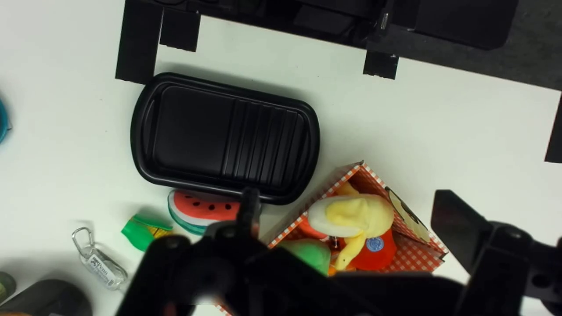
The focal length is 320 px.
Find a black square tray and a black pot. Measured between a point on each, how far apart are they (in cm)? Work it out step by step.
Black square tray: at (224, 136), depth ≈ 46.2 cm
Black pot: at (56, 295), depth ≈ 44.5 cm
Difference across the image ≈ 31.7 cm
Depth difference = 46.2 − 44.5 = 1.7 cm
Straight-line distance = √(difference across the image² + depth difference²) = √(31.7² + 1.7²) = 31.7 cm
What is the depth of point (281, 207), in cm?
49.2
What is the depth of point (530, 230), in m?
0.540
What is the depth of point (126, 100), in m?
0.451
